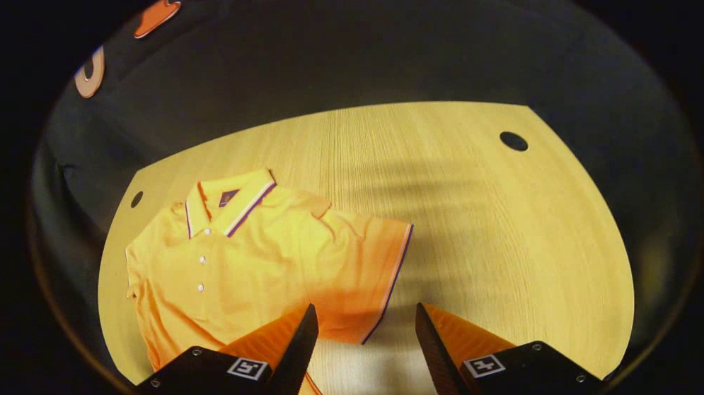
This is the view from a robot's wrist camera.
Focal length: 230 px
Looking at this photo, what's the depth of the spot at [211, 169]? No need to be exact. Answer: approx. 37 centimeters
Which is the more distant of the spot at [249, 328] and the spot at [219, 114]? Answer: the spot at [219, 114]
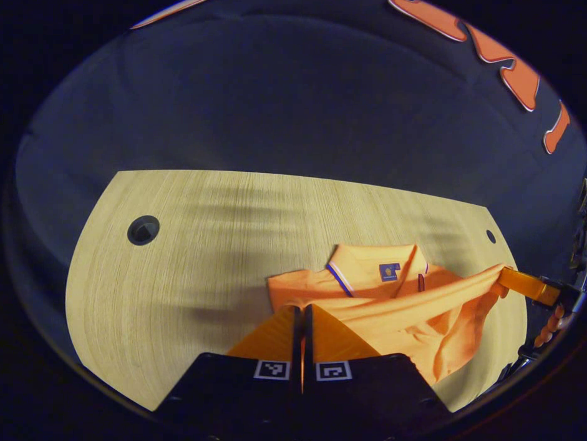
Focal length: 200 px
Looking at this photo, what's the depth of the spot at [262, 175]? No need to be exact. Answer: approx. 36 centimeters
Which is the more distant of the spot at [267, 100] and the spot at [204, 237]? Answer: the spot at [204, 237]
